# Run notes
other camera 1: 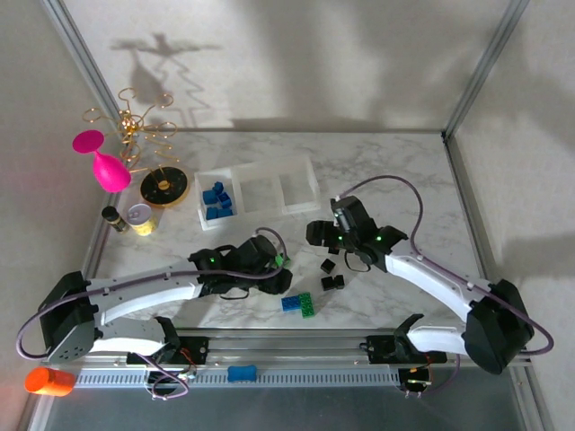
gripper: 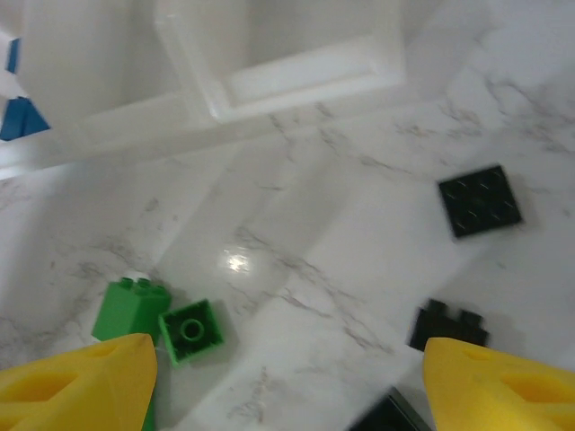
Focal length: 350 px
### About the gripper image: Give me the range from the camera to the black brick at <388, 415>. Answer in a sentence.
The distance from the camera to the black brick at <388, 415> comes out to 0.170 m.

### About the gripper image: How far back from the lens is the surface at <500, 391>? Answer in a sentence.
Seen from the camera, the surface at <500, 391> lies at a depth of 0.063 m.

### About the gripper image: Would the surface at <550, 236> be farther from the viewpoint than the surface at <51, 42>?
no

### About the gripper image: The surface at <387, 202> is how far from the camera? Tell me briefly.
The surface at <387, 202> is at a depth of 0.212 m.

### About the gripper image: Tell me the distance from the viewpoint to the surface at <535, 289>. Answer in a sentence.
The surface at <535, 289> has a depth from the camera of 0.176 m.

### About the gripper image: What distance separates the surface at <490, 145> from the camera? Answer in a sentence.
The surface at <490, 145> has a depth from the camera of 0.196 m.

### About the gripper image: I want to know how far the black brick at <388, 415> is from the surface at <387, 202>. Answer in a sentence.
A straight line from the black brick at <388, 415> to the surface at <387, 202> would be 0.114 m long.

